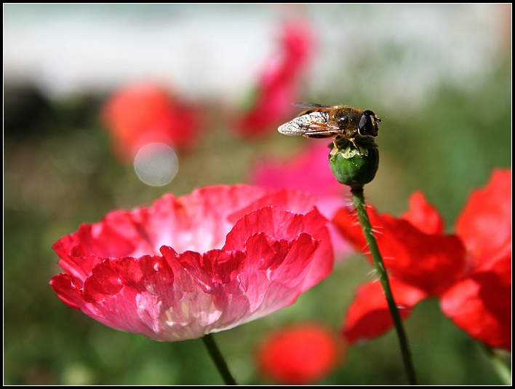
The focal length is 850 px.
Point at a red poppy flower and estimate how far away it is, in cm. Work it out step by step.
Position in the image: (194, 261)
Edge pixels: (50, 283), (327, 240)
Span in the image = √((327 − 50)² + (283 − 240)²) = 280 px
Physical span ≈ 4.6 cm
Depth = focal length × physical span ÷ span in the image = 850 × 4.6 ÷ 280 = 14.0 cm
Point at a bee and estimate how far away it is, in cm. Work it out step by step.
Position in the image: (332, 123)
Edge pixels: (279, 126), (378, 124)
Span in the image = √((378 − 279)² + (126 − 124)²) = 99 px
Physical span ≈ 1.5 cm
Depth = focal length × physical span ÷ span in the image = 850 × 1.5 ÷ 99 = 12.9 cm
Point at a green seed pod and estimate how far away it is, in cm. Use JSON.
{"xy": [354, 163], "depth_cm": 12.7}
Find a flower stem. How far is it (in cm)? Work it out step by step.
Position in the image: (384, 280)
Edge pixels: (355, 187), (416, 384)
Span in the image = √((416 − 355)² + (384 − 187)²) = 206 px
Physical span ≈ 3.1 cm
Depth = focal length × physical span ÷ span in the image = 850 × 3.1 ÷ 206 = 12.8 cm
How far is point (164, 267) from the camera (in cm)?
13.6
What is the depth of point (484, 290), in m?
0.15
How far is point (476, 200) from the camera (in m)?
0.18
